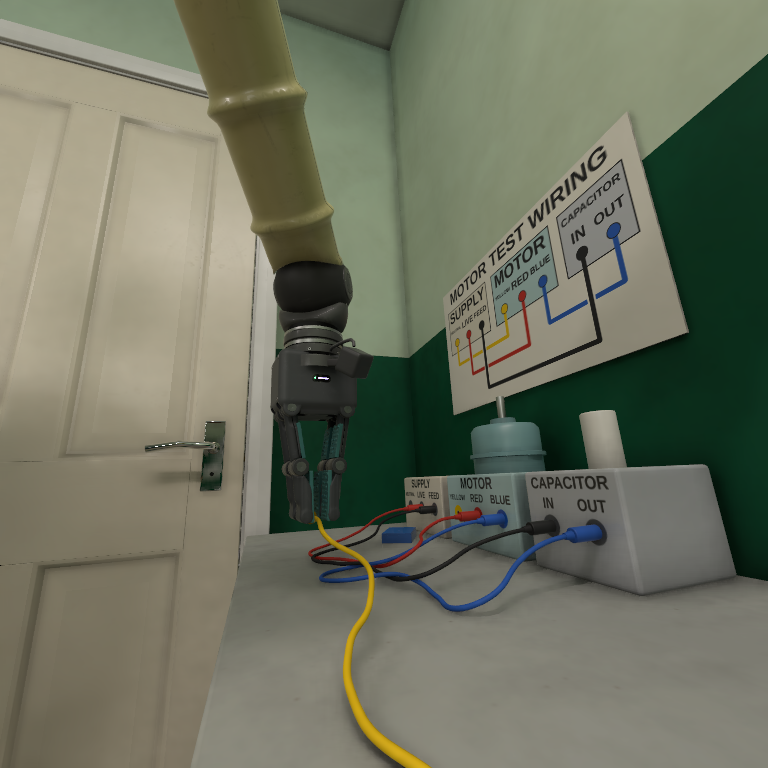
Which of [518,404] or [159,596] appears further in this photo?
[159,596]

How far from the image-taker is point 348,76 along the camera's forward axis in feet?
4.425

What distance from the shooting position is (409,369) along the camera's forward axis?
3.660ft

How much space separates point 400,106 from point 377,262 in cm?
61.7

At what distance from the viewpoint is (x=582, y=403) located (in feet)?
1.663

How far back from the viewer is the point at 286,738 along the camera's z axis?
0.146 m

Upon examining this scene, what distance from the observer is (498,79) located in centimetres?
73.1

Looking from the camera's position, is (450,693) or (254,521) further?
(254,521)

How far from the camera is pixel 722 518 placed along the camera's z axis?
0.349m

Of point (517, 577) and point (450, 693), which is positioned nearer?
point (450, 693)

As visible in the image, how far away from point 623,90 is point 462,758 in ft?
2.216

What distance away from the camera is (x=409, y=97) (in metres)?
1.215

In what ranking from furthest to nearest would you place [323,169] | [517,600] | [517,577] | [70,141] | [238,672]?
[323,169], [70,141], [517,577], [517,600], [238,672]

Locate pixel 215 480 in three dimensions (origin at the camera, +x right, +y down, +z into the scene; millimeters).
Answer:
(-361, 206, 774)

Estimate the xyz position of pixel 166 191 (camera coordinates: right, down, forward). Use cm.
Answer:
(-54.8, -48.5, 91.2)

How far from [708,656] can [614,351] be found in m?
0.346

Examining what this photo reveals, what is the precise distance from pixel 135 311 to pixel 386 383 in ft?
2.122

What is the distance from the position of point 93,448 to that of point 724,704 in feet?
3.070

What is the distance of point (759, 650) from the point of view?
198 mm

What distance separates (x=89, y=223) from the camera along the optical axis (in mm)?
831

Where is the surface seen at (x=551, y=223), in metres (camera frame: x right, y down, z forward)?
(0.265, -0.253, 0.572)

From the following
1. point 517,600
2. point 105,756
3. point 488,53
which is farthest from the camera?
point 488,53

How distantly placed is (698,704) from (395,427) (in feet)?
2.962
